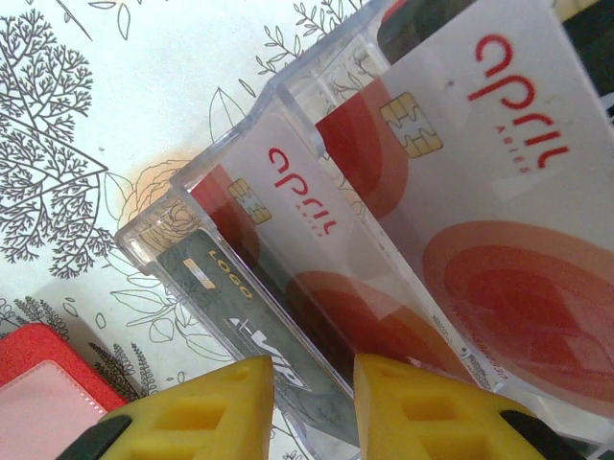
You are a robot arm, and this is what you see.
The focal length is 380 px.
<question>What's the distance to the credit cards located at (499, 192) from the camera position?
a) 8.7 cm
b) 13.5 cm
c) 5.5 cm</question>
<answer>c</answer>
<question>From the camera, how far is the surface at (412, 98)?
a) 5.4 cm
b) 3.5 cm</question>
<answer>a</answer>
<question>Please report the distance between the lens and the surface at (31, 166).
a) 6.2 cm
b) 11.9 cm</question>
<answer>b</answer>
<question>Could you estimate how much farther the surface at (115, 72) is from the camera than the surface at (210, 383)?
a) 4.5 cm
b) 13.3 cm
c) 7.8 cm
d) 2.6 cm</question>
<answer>a</answer>
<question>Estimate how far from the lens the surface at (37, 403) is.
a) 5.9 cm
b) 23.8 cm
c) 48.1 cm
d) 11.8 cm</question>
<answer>d</answer>
